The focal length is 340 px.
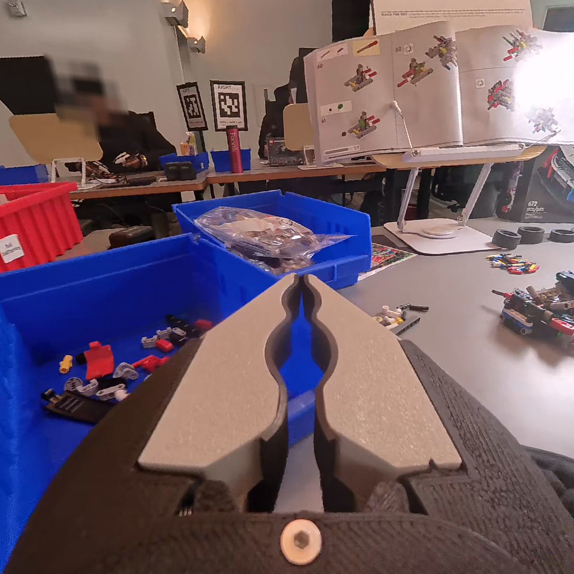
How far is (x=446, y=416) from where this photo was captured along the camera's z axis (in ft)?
0.23

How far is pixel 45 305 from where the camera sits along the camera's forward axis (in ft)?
1.21

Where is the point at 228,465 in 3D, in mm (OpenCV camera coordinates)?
(-11, 35, 64)

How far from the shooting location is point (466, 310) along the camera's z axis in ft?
1.38

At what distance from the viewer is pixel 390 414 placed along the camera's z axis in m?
0.07

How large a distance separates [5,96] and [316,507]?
209.2 centimetres

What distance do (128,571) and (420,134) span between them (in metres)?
0.66

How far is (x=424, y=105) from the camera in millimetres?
580

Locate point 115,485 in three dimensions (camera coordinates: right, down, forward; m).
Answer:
(-0.030, 0.036, 0.060)

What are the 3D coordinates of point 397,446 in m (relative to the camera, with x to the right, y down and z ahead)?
(0.022, 0.032, 0.065)

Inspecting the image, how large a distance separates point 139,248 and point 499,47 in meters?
0.66

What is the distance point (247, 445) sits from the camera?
0.07 m

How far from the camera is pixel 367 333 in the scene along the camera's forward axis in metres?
0.10

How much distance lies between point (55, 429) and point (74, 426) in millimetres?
14

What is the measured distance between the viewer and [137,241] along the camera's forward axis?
0.62 meters

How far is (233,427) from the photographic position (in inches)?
2.76
